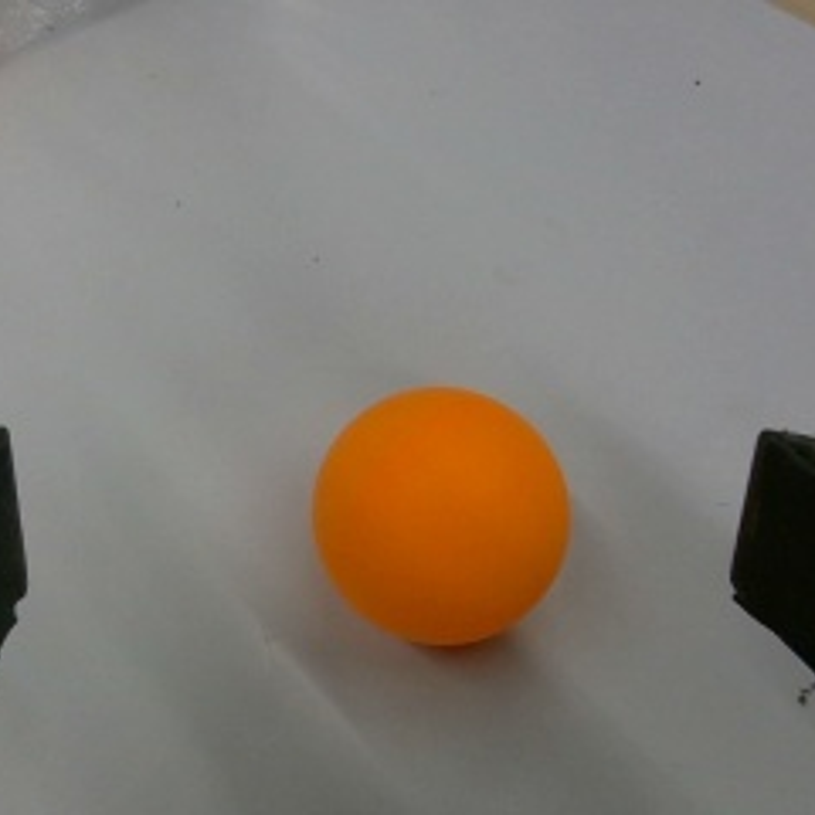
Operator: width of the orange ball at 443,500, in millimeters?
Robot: 38
